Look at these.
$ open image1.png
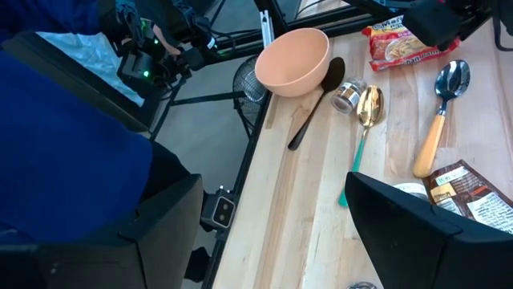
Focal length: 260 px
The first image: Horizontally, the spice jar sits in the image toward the right.
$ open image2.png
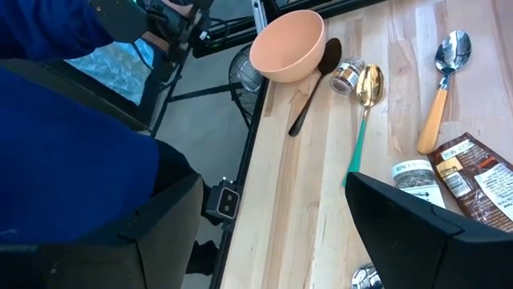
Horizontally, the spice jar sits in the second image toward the right.
